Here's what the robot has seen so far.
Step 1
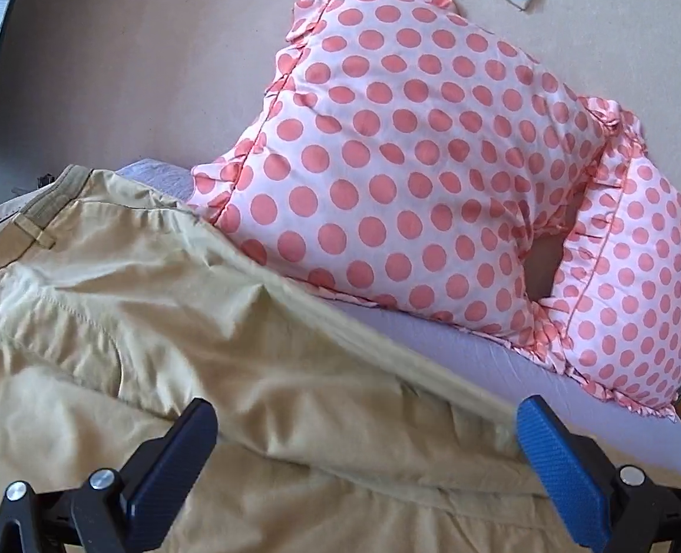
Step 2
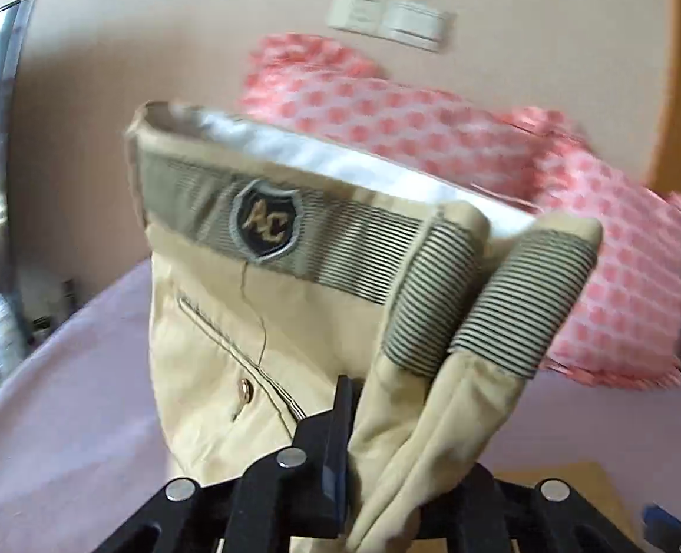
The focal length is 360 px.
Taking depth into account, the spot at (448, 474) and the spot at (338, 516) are 2.4 cm apart.
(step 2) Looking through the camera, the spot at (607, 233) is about 45.5 cm away.
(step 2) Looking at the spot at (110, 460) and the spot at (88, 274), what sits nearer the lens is the spot at (110, 460).
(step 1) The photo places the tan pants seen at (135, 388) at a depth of 17.1 cm.
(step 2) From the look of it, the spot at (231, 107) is 53.3 cm from the camera.
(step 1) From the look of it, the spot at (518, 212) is 42.1 cm from the camera.
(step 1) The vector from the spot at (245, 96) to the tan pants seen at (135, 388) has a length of 42.8 cm.
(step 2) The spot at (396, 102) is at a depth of 46.6 cm.
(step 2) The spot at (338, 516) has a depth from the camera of 6.2 cm.
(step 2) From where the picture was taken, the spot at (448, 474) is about 6.2 cm away.
